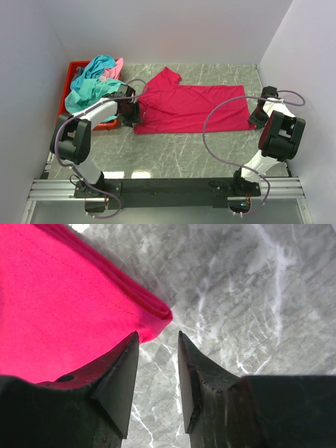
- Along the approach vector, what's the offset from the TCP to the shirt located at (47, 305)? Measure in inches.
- Around 0.8 in forward.
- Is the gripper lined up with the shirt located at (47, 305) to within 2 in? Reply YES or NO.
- NO.
